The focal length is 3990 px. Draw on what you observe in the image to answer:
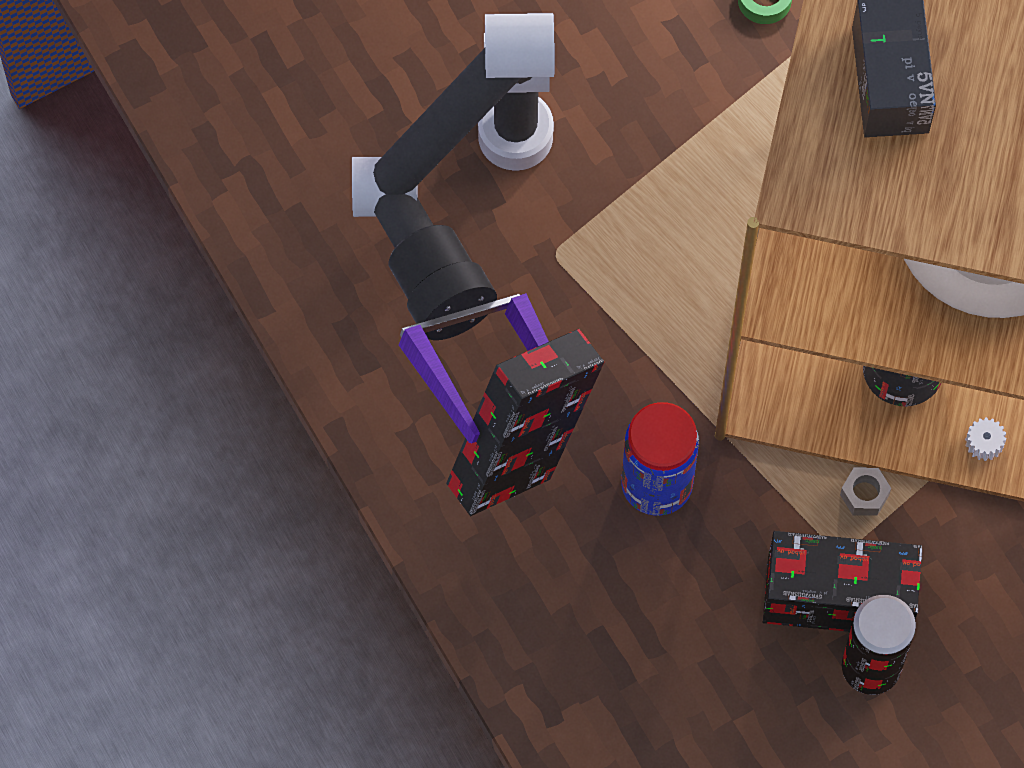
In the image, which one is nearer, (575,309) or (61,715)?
(575,309)

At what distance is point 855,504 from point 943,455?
0.319 ft

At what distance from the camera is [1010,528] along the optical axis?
3.589 m

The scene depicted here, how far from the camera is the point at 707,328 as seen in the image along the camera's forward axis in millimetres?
3655

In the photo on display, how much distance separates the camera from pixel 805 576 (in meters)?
3.494

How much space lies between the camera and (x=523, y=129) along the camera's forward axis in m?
3.658

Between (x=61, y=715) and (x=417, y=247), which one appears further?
(x=61, y=715)

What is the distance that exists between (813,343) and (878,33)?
335 millimetres

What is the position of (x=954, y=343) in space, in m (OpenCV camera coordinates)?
(0.375, -0.034, 3.380)

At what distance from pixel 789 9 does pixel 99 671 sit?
3.465 ft

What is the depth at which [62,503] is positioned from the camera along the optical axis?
4.278 meters

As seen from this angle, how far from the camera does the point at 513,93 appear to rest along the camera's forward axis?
3.582m

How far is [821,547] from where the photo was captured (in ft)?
11.494

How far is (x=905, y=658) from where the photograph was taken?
136.68 inches

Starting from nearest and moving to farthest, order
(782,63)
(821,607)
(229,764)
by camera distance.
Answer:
1. (821,607)
2. (782,63)
3. (229,764)

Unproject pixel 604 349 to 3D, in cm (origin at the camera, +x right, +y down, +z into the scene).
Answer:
(8.5, -3.2, 364.8)

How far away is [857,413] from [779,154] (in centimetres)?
50.1
